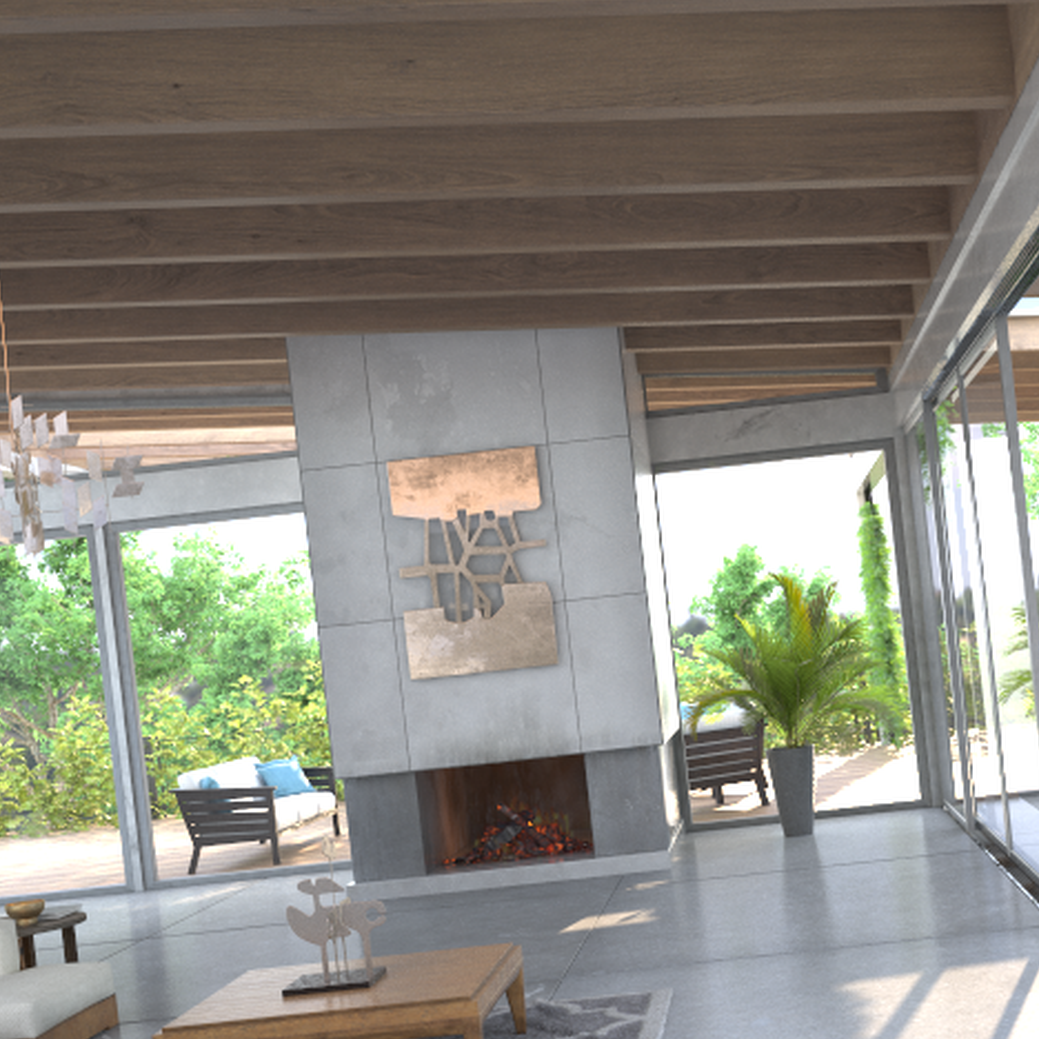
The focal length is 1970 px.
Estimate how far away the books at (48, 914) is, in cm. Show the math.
Endpoints: (13, 919), (84, 911)
Real size ≈ 33.2 cm
Apparent size = √((84 − 13)² + (919 − 911)²) = 71 px
Depth = focal length × real size ÷ apparent size = 1970 × 33.2 ÷ 71 = 921.2 cm
